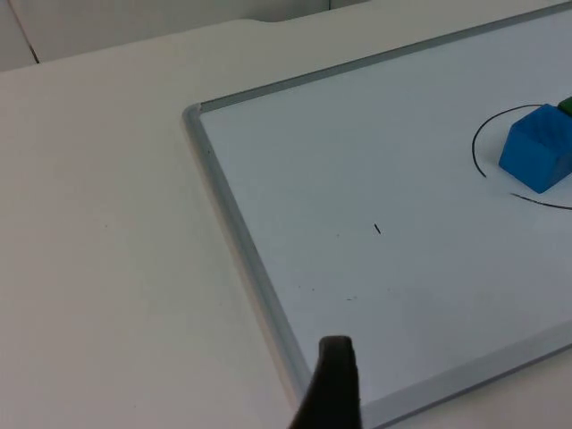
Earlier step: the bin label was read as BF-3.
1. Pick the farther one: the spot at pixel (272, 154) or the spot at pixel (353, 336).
the spot at pixel (272, 154)
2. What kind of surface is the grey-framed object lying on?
It lies on a plain, light-coloured tabletop.
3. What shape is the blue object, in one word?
Cube
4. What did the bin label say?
BF-3
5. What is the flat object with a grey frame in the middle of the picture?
a whiteboard
